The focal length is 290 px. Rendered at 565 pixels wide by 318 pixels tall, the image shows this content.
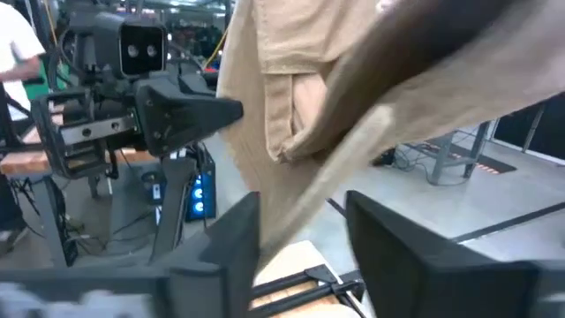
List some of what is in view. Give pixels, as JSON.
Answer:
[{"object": "brim", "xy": [353, 168]}]

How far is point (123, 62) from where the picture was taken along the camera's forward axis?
230 millimetres

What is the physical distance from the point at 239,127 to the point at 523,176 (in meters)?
4.693

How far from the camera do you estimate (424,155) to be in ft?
12.168

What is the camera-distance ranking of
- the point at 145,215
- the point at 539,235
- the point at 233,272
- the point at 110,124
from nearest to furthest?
the point at 233,272 < the point at 110,124 < the point at 145,215 < the point at 539,235

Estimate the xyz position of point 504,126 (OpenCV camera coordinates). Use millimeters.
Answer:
(3561, -489, 4508)

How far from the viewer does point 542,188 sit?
11.010 ft

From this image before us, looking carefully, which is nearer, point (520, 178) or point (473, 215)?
point (473, 215)

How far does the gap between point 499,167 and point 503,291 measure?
4865 millimetres

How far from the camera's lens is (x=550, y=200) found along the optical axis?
3.088 m

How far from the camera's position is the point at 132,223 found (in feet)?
6.656

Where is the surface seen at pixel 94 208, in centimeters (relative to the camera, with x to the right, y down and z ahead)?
(-149.2, 41.3, 229.0)

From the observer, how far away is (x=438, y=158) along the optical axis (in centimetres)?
322.6

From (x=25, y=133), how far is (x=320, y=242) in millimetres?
1989

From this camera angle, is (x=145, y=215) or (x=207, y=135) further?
(x=145, y=215)

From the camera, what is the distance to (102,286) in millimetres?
34

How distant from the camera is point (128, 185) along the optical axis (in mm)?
2510

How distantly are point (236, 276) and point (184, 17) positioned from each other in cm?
503.2
